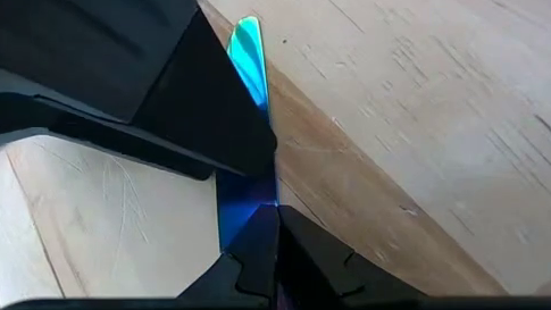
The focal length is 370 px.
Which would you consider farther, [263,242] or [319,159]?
[319,159]

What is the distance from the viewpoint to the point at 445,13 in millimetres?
99

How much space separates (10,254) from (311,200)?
6.39 inches

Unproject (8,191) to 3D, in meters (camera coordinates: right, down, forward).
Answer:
(-0.141, 0.019, 0.182)

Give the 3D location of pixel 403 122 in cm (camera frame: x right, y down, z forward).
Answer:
(3.4, -0.9, 10.0)

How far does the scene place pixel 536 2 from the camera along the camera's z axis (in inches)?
3.58

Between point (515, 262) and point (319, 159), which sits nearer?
point (515, 262)

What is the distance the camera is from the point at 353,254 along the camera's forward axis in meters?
0.07

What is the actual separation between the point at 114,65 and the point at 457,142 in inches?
3.16

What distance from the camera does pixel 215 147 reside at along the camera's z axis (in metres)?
0.09

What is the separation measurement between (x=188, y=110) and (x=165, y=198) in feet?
0.21

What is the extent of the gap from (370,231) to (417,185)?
0.02 metres

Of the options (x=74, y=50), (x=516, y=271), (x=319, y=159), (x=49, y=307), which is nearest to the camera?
(x=49, y=307)

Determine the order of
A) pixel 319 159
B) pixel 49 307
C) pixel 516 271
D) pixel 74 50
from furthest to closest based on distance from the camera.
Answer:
1. pixel 319 159
2. pixel 516 271
3. pixel 74 50
4. pixel 49 307

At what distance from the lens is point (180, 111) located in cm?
7.8

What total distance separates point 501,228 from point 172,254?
0.10 meters

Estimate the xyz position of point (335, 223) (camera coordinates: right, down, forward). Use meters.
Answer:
(0.016, 0.019, 0.104)

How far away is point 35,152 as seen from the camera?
0.17 meters

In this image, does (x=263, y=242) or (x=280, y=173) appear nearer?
(x=263, y=242)

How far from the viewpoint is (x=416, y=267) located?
0.306 ft

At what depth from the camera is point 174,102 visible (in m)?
0.08

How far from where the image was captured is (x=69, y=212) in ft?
0.51
